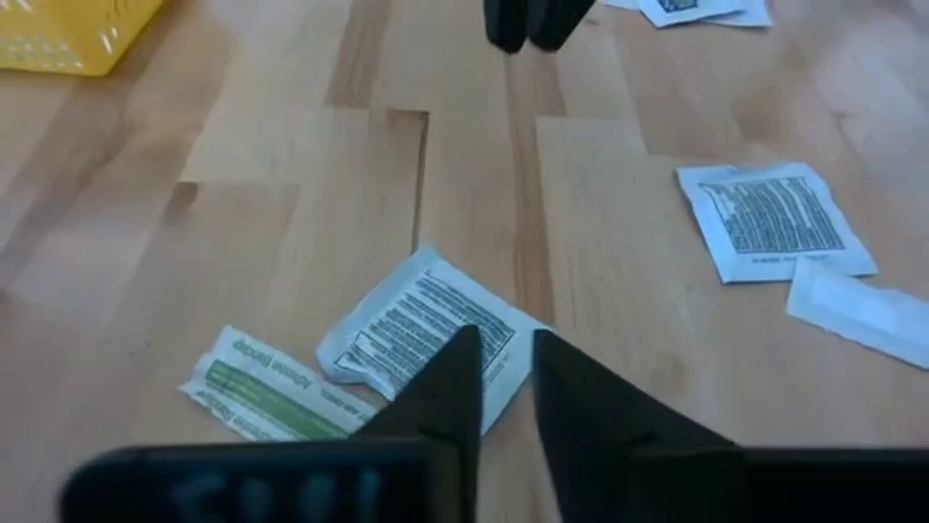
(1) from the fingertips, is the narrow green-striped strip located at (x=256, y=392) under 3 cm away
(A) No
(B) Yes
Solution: (A)
